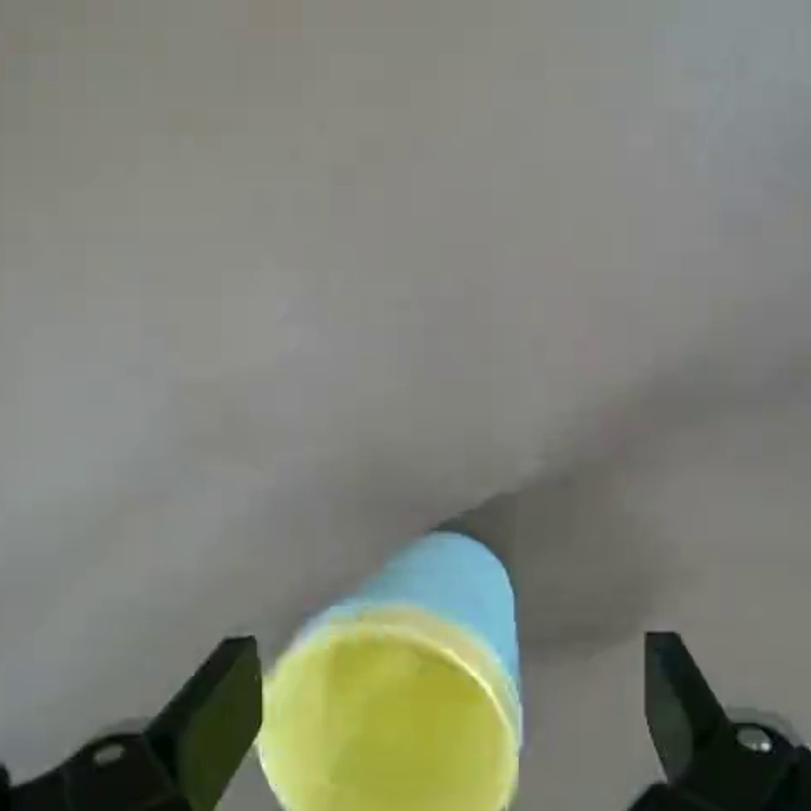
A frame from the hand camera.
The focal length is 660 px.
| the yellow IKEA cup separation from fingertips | 4.6 cm |
